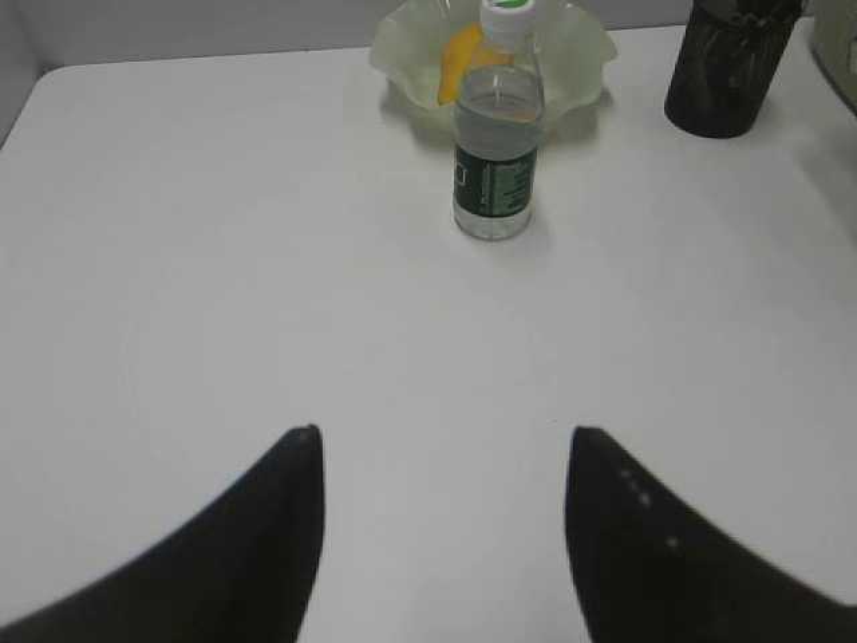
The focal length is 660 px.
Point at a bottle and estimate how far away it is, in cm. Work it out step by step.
Pixel: (501, 94)
Opposite edges: (455, 118), (542, 120)
Apparent span = √((542 − 455)² + (120 − 118)²) = 87 px
Physical span ≈ 5.7 cm
Depth = focal length × physical span ÷ apparent span = 660 × 5.7 ÷ 87 = 43.2 cm
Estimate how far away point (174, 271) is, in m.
0.475
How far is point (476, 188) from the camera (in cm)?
46.0
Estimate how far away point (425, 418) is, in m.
0.394
